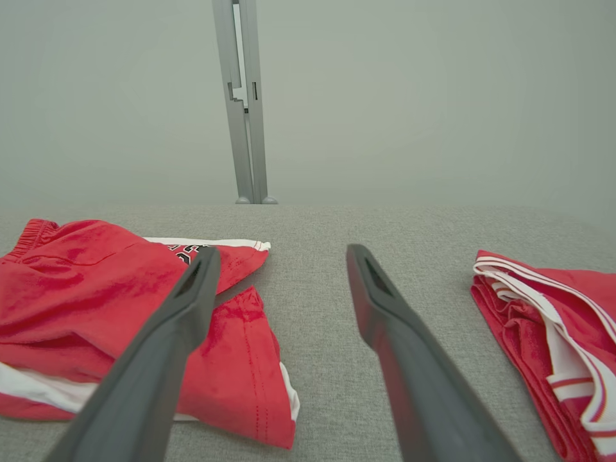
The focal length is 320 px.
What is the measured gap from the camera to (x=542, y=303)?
0.810 feet

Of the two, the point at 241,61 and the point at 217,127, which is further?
the point at 217,127

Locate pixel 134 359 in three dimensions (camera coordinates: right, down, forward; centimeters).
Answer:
(-3.6, 2.7, 6.3)

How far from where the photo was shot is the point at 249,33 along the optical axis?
598mm

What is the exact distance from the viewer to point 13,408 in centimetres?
17.8

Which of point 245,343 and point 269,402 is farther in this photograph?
point 245,343

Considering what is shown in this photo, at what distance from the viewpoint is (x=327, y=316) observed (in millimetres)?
272

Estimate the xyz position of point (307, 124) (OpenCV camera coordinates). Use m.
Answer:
(-0.002, -0.229, 0.687)

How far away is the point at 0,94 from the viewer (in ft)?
2.129

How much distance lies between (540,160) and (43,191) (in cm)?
121.9

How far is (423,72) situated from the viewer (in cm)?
63.4

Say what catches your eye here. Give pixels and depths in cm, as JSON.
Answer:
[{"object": "shorts", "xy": [72, 301], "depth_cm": 22.0}, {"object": "folded red garment", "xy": [598, 334], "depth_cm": 23.8}]

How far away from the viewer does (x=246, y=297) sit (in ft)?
0.861

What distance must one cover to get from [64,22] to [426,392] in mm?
868

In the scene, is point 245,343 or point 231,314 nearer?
point 245,343

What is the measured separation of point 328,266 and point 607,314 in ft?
0.712

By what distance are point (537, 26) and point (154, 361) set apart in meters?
0.794

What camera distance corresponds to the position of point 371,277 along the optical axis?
0.314 ft
